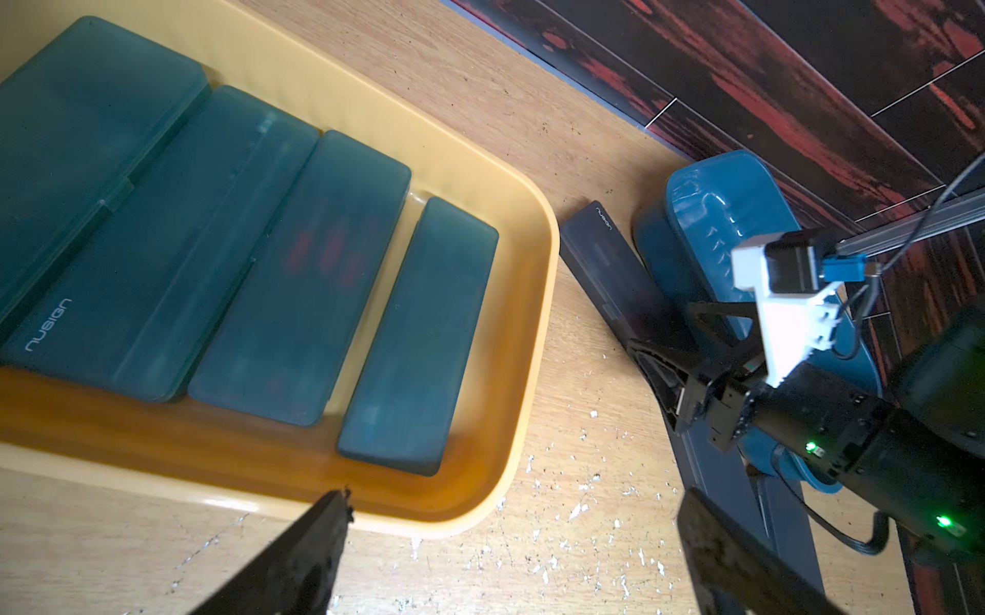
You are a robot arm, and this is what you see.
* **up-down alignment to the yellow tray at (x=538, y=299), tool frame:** Down: 0.023 m
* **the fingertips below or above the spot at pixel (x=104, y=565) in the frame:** Above
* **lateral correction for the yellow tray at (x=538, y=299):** Right
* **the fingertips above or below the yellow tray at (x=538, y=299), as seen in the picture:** Below
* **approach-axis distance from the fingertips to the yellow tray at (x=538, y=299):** 0.175 m
